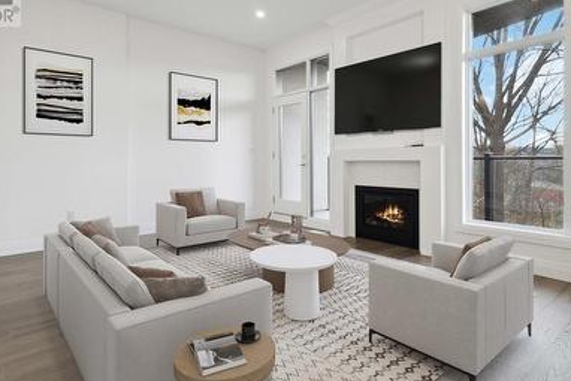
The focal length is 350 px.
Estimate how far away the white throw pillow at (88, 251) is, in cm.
210.6
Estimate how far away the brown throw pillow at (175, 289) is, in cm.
162.8
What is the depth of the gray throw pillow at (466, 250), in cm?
223.0
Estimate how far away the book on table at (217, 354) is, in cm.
134.6
